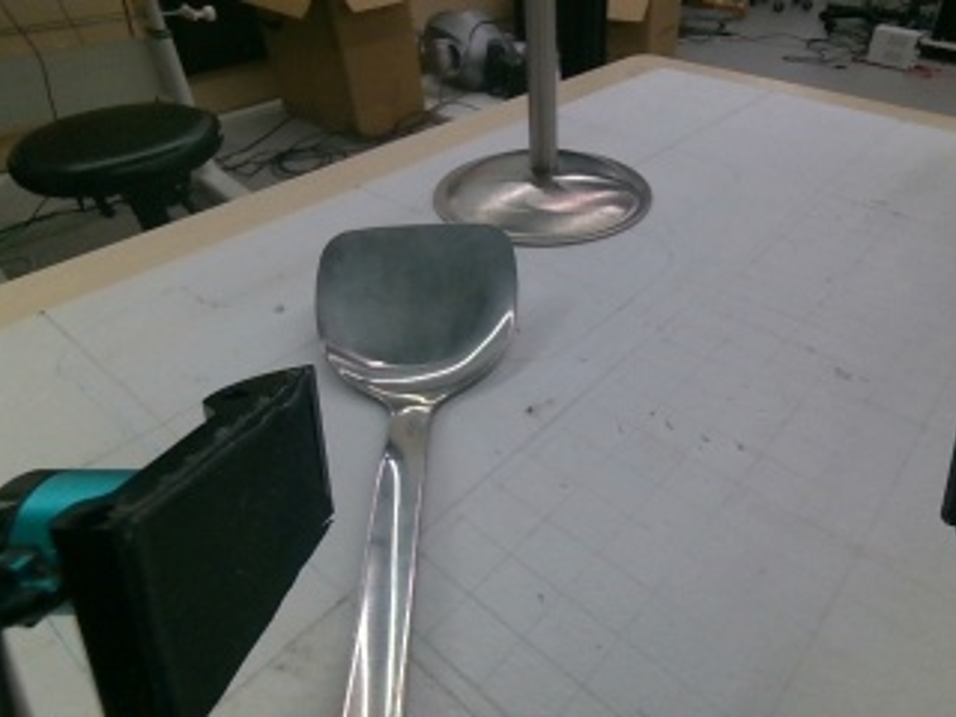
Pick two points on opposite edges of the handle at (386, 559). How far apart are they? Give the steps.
Real span: about 1.7 cm
Edge pixels: (365, 557), (412, 563)
Span in the image = sqrt((412 - 365)^2 + (563 - 557)^2) = 47 px
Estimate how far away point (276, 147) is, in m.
2.150
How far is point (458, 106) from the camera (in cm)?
243.7
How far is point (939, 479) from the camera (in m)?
0.250
